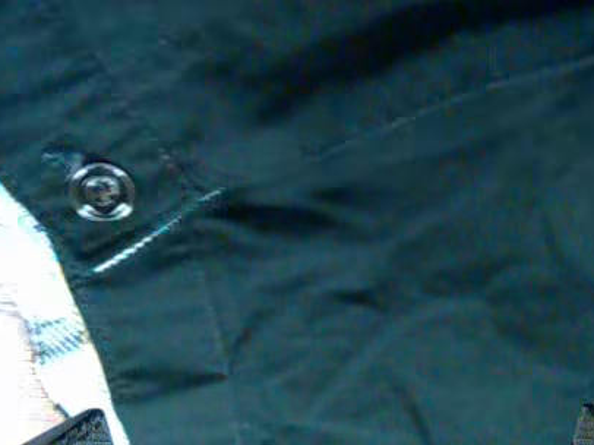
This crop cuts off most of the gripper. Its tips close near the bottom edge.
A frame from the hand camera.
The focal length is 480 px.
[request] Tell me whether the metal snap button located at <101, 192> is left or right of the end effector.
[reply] left
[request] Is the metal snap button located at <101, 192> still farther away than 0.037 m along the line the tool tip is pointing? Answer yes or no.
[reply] yes
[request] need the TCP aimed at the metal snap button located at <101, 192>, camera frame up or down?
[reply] up
